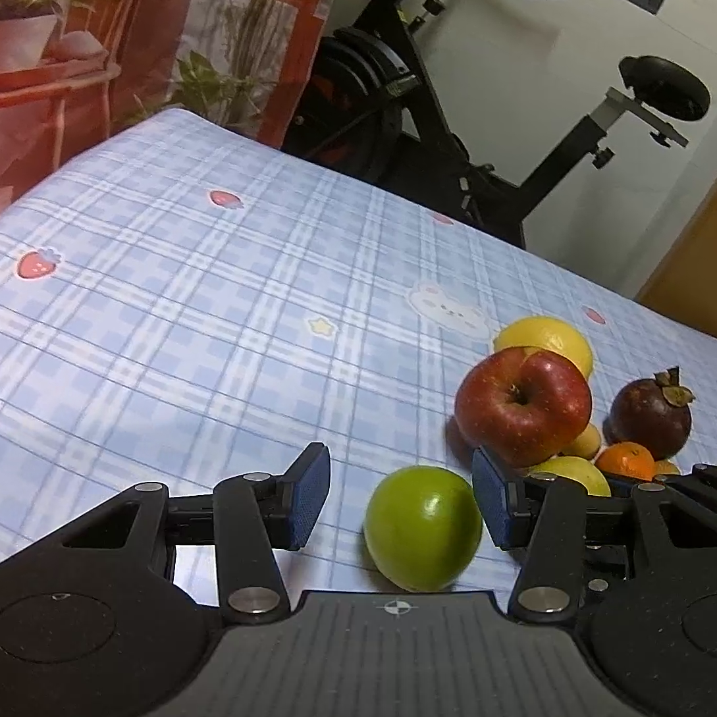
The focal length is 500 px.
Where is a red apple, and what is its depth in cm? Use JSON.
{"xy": [523, 403], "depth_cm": 21.1}
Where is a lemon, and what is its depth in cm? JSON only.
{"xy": [540, 331], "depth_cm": 26.3}
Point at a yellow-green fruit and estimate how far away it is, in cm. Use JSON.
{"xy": [424, 515], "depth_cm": 15.0}
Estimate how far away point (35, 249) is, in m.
0.22
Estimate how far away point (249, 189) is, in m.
0.35
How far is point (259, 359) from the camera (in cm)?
23.0
